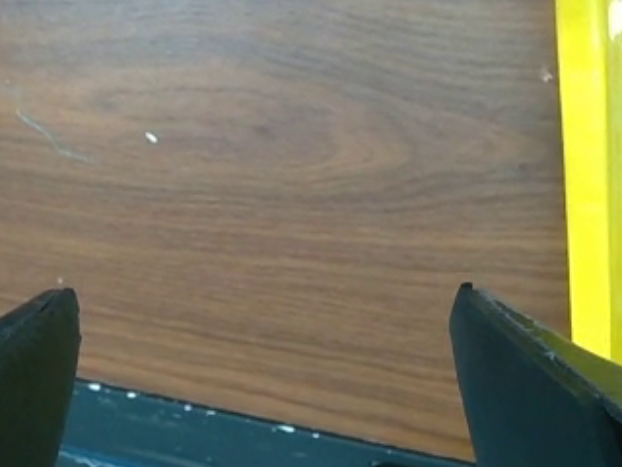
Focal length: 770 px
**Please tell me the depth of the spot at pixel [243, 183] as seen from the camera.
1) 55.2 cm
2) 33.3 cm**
2) 33.3 cm

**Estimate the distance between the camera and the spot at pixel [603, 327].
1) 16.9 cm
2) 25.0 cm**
2) 25.0 cm

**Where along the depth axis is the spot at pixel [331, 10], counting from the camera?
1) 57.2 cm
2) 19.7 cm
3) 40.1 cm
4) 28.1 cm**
4) 28.1 cm

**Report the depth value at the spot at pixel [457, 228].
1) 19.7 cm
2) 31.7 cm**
2) 31.7 cm

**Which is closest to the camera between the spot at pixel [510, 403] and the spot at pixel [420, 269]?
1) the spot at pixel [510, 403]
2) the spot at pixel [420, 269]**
1) the spot at pixel [510, 403]

